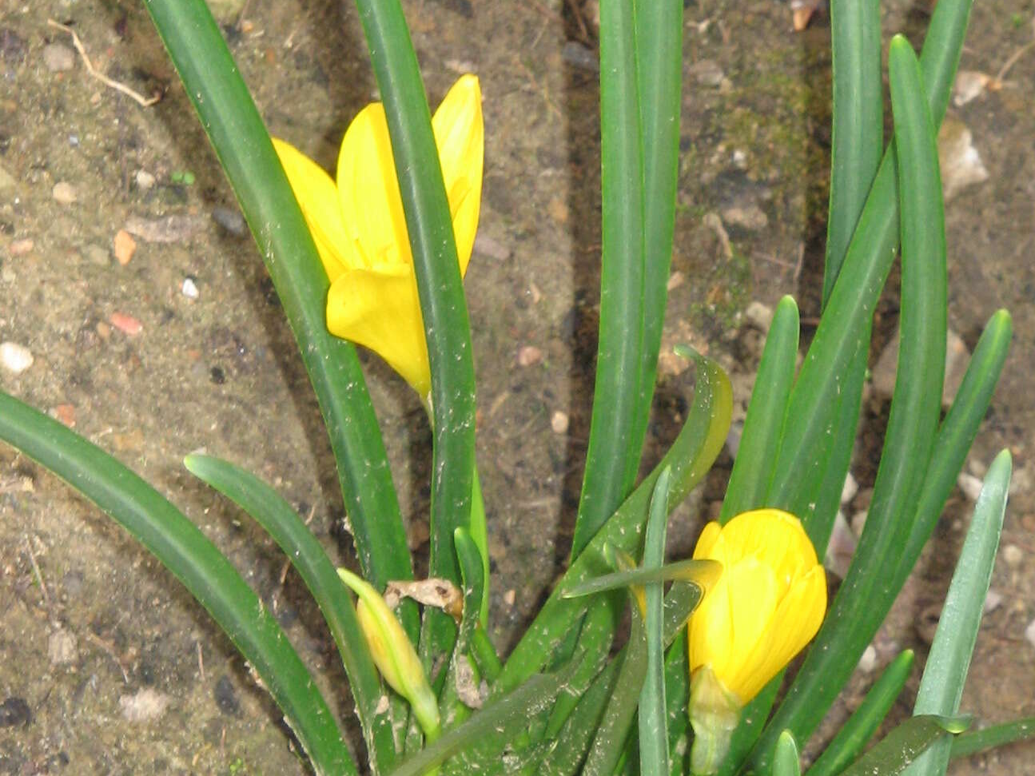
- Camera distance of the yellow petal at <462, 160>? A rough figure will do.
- Around 358 millimeters
